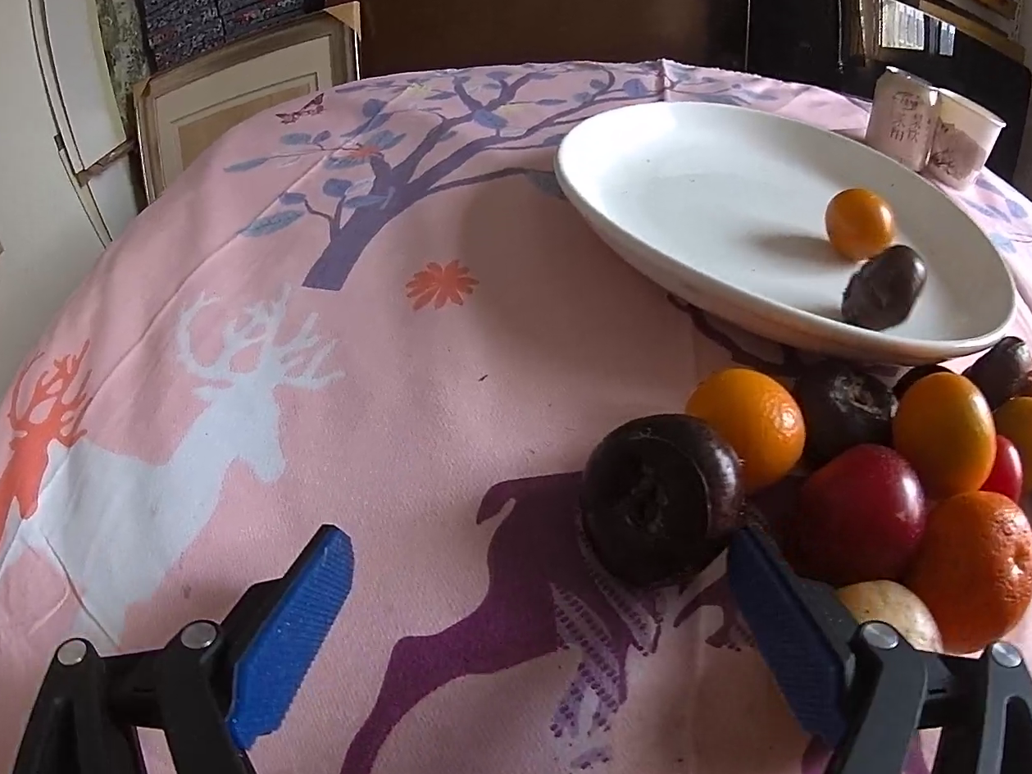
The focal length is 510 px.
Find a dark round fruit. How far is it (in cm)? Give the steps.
Pixel: (660, 502)
Edge pixels: (649, 415), (674, 582)
Span in pixels = √((674 − 649)² + (582 − 415)²) = 169 px
Real span ≈ 4.1 cm
Distance from the camera = focal length × real span / span in pixels = 510 × 4.1 / 169 = 12.4 cm
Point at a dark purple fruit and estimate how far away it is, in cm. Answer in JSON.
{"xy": [883, 286], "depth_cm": 15.8}
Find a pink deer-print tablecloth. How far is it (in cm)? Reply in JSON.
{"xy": [380, 391], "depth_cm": 17.5}
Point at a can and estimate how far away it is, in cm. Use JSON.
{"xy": [902, 116], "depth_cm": 29.8}
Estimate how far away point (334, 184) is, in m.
0.295
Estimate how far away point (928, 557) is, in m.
0.098
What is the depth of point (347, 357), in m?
0.187
